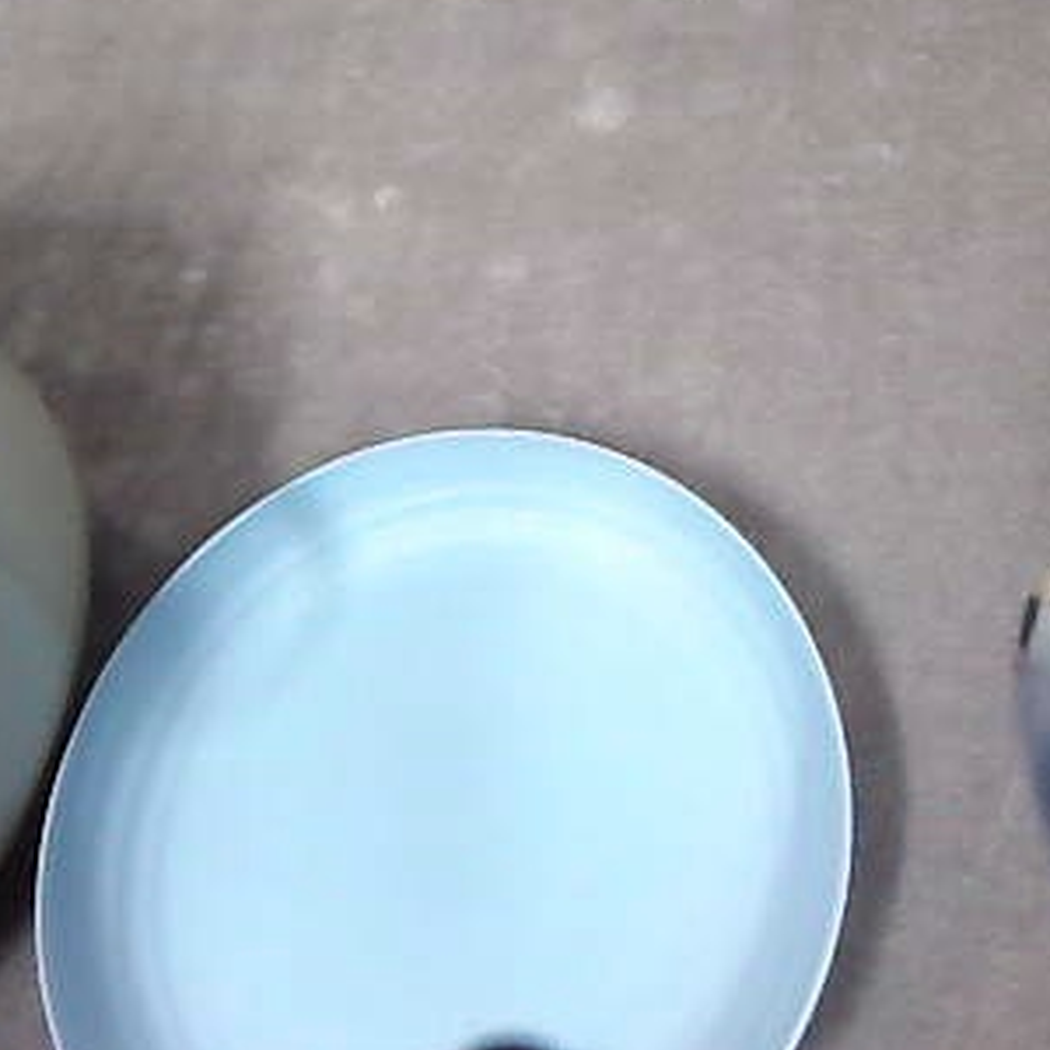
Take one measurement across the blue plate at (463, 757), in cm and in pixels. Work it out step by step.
Physical span ≈ 19.8 cm
Edge pixels: (54, 805), (848, 805)
Span in pixels = 848 - 54 = 794 px
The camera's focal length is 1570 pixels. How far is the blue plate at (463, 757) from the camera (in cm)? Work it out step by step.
Distance from the camera = focal length × physical span / span in pixels = 1570 × 19.8 / 794 = 39.2 cm
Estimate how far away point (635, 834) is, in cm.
37.4
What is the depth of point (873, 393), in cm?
42.0
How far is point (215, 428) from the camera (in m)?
0.484
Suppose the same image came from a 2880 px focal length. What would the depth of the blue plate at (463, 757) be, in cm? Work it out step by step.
Distance from the camera = focal length × physical span / span in pixels = 2880 × 19.8 / 794 = 71.8 cm
